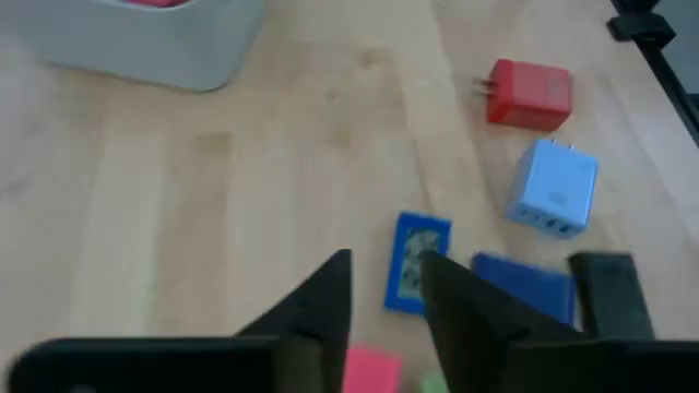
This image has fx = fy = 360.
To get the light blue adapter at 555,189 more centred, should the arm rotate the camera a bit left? No
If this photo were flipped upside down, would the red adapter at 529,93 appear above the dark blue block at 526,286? No
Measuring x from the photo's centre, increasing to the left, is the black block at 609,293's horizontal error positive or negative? Negative
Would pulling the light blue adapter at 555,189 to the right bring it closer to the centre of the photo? No
